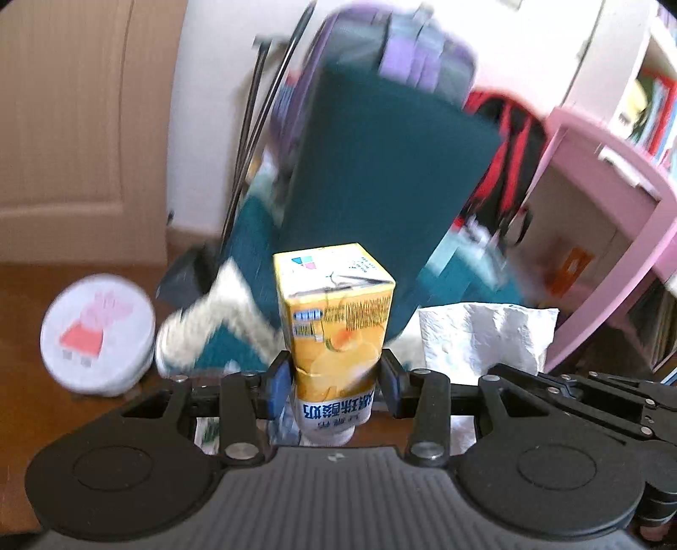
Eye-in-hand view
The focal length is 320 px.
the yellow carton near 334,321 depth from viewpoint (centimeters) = 11
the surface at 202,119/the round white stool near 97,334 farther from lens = surface at 202,119
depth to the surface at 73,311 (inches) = 20
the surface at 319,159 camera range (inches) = 12
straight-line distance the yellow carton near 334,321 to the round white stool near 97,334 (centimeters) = 61
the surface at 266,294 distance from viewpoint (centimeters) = 42
